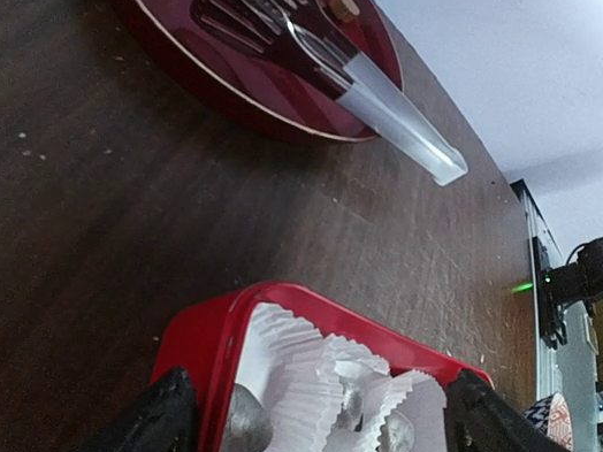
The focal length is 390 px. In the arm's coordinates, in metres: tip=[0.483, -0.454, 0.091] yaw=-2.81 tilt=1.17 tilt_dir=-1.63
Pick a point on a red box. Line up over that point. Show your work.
Red box: pixel (205, 337)
Where the gripper would land: (231, 396)
Gap right in the image ≈ -0.018 m
Gap up in the image ≈ 0.017 m
Image right, in the arm's axes = (cos(yaw), sin(yaw)) = (cos(-2.81), sin(-2.81)) = (-0.946, -0.326)
Image up, in the arm's axes = (-sin(yaw), cos(yaw)) = (0.326, -0.946)
Move = gap right · image right + gap up · image up = -0.018 · (-0.946, -0.326) + 0.017 · (0.326, -0.946) = (0.023, -0.010) m
Goal = tip + move = (0.483, -0.454) + (0.023, -0.010) = (0.506, -0.464) m
Length of the move = √(0.023² + (-0.010)²) = 0.025 m
Lined up before the move (within 0.02 m)? 0.025 ≥ 0.02, so no
